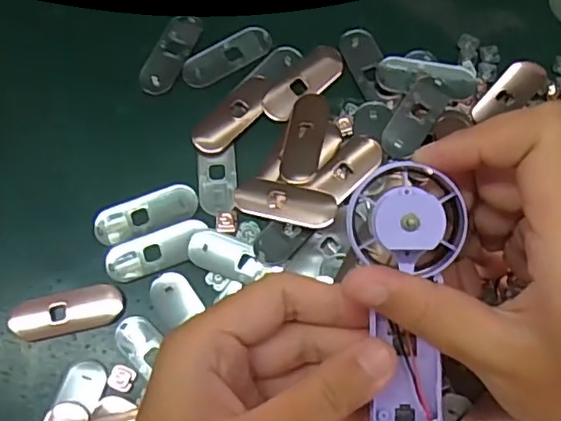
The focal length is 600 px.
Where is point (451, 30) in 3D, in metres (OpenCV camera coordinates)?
(0.090, -0.095, 0.317)

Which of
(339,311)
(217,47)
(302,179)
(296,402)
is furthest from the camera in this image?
(217,47)

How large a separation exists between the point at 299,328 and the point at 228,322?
0.101 ft

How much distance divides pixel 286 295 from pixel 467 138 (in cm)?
8.1

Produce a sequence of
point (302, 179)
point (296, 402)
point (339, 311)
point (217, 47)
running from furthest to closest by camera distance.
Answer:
point (217, 47)
point (302, 179)
point (339, 311)
point (296, 402)

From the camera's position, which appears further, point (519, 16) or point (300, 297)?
point (519, 16)

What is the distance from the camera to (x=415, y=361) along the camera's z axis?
206 millimetres

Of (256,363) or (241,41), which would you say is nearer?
(256,363)

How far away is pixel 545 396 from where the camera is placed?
0.603 ft

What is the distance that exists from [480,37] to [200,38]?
0.149 m

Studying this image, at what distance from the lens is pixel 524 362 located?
0.186m

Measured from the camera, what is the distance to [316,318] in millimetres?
213

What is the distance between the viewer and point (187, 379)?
0.625 ft

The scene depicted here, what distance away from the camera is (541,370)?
0.184 m

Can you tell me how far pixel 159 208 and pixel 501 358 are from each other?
0.171 meters

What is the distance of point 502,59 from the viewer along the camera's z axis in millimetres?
312

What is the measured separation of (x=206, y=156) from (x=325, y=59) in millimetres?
81

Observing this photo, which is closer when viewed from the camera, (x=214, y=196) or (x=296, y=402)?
(x=296, y=402)

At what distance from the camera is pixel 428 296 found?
18.8 cm

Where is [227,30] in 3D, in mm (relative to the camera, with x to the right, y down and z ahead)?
(-29, -97, 321)

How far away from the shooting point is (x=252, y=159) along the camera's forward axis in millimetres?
297

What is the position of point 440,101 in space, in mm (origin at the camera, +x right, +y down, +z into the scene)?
(80, -54, 297)

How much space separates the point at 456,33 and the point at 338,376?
0.677 ft
